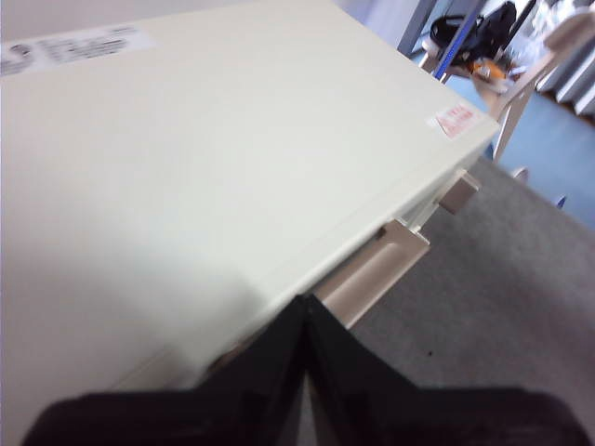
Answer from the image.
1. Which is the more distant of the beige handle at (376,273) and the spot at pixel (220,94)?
The spot at pixel (220,94)
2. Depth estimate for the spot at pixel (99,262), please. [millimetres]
167 millimetres
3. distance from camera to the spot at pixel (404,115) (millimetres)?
297 millimetres
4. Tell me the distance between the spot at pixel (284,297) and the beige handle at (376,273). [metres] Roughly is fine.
0.06 metres
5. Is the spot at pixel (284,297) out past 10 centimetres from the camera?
Yes
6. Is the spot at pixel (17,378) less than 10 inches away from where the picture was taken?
Yes
